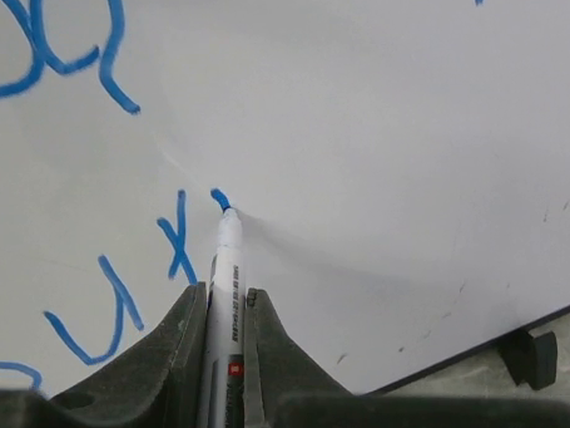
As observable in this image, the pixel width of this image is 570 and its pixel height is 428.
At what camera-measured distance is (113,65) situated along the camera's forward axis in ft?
0.506

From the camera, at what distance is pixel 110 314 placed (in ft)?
0.642

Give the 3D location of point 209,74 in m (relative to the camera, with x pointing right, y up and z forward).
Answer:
(-0.023, 0.043, 0.168)

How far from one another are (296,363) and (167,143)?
4.02 inches

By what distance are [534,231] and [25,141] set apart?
8.22 inches

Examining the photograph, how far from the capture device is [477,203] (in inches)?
8.98

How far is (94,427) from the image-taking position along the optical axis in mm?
41

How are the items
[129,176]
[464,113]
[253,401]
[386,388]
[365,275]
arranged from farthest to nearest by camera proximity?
[386,388]
[365,275]
[464,113]
[129,176]
[253,401]

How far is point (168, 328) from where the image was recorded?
10.8 centimetres

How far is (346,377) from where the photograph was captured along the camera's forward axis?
255 mm

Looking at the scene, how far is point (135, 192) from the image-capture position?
0.580 feet

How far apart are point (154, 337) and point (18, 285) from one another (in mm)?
99

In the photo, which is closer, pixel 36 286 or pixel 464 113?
pixel 36 286

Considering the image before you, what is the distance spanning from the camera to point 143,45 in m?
0.155

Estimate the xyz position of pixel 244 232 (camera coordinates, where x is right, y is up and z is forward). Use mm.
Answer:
(-15, -7, 197)

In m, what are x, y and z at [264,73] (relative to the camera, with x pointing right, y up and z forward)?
(-0.007, 0.044, 0.174)

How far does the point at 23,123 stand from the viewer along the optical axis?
15.2 centimetres

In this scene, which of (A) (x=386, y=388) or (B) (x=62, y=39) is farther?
(A) (x=386, y=388)

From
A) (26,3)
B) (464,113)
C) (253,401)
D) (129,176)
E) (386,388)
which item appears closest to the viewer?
(253,401)

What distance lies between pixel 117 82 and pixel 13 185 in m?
0.045

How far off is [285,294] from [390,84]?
8.8 cm

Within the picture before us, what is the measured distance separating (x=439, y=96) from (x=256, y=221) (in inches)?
3.12

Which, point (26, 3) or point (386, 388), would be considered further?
point (386, 388)
